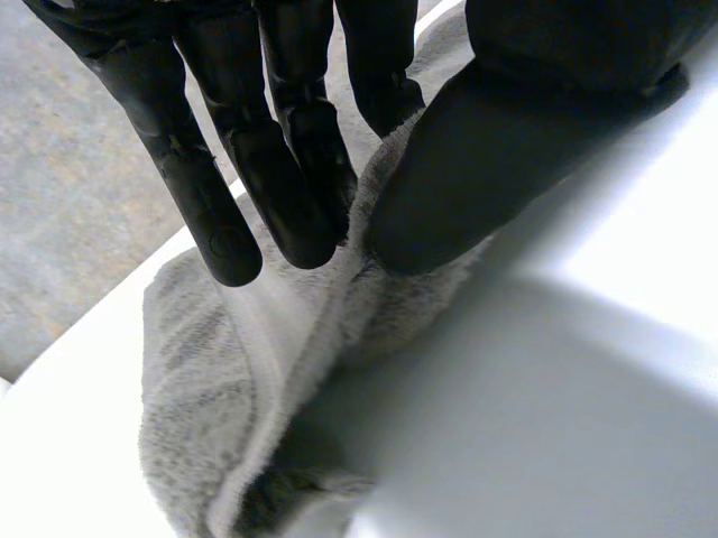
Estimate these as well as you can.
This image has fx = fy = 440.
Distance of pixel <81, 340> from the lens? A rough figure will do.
0.56 meters
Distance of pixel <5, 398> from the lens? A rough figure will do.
0.54 meters
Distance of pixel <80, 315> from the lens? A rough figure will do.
0.61 meters
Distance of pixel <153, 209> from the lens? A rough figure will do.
0.62 meters
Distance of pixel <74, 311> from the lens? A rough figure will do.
0.61 meters
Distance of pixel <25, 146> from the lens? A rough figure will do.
0.54 meters
